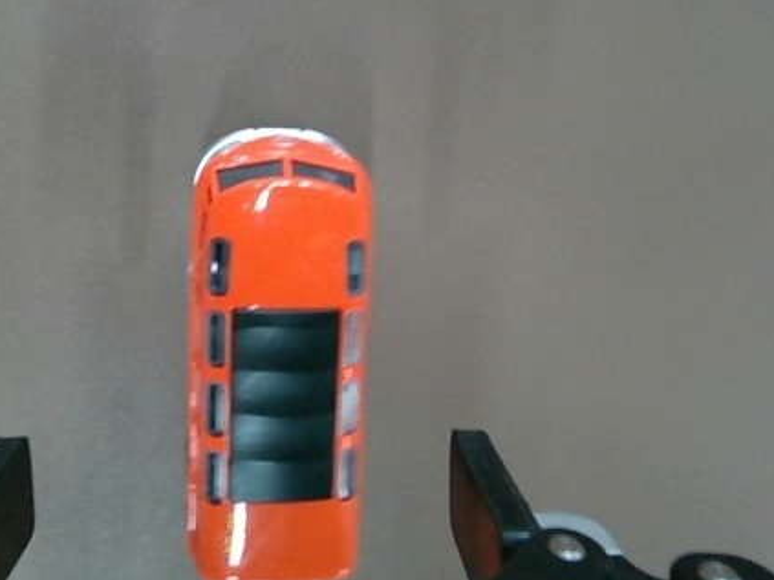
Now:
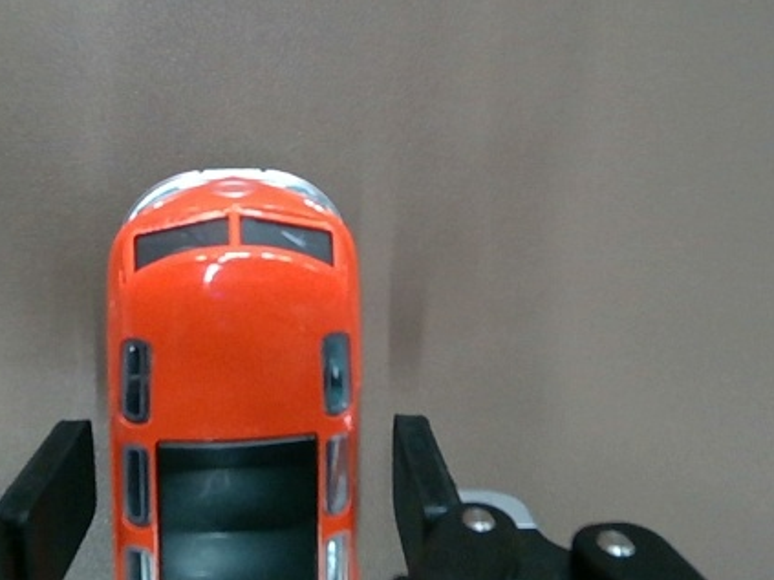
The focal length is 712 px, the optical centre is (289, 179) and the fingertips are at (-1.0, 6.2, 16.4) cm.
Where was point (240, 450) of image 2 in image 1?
[289, 315]
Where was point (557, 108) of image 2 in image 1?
[526, 92]
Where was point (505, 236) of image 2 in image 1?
[481, 190]
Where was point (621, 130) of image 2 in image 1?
[577, 110]
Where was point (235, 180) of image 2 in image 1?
[283, 136]
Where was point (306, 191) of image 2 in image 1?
[334, 145]
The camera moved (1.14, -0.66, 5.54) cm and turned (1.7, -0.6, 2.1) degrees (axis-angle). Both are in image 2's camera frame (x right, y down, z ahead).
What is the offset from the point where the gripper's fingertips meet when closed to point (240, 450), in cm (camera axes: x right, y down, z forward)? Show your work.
Match in image 1: (289, 315)
Lens distortion: small
Corrected for the turn = (289, 315) rotated by (-1.7, 0.6, -2.1) degrees = (302, 337)
Disparity in y = 337 − 450 = -113 px
Pixels from centre = 337 − 179 = 158 px
Depth = (focal length × move down − pixels from centre × move ahead) ÷ disparity = (712 × (-0.66) − 158 × 5.54) ÷ (-113) = (-469.92 − 875.32) ÷ (-113) = -1345.24 ÷ (-113) = 11.9 cm
Right of the camera = (x − centre x) × depth ÷ focal length = (240 − 289) × 11.9 ÷ 712 = -0.8 cm
Down from the camera = (y − centre y) × depth ÷ focal length = (450 − 179) × 11.9 ÷ 712 = 4.5 cm
From the fingertips = (right, down, depth) − fingertips = (-0.8, 4.5, 11.9) − (-1.0, 6.2, 16.4) = (0.2, -1.7, -4.5) cm
Between the fingers? no
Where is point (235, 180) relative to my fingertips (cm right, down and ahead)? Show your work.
Match in image 1: (283, 136)
Lens distortion: small
Corrected for the turn = (283, 136) rotated by (-1.7, 0.6, -2.1) degrees = (289, 157)
Disparity in x = 289 − 235 = 54 px
Pixels from centre = 289 − 289 = 0 px
Depth = (focal length × move right − pixels from centre × move ahead) ÷ disparity = (712 × 1.14 − 0 × 5.54) ÷ 54 = (811.68 − 0) ÷ 54 = 811.68 ÷ 54 = 15.0 cm
Right of the camera = (x − centre x) × depth ÷ focal length = (235 − 289) × 15.0 ÷ 712 = -1.1 cm
Down from the camera = (y − centre y) × depth ÷ focal length = (180 − 179) × 15.0 ÷ 712 = 0.0 cm
From the fingertips = (right, down, depth) − fingertips = (-1.1, 0.0, 15.0) − (-1.0, 6.2, 16.4) = (-0.1, -6.2, -1.4) cm
Between the fingers? no
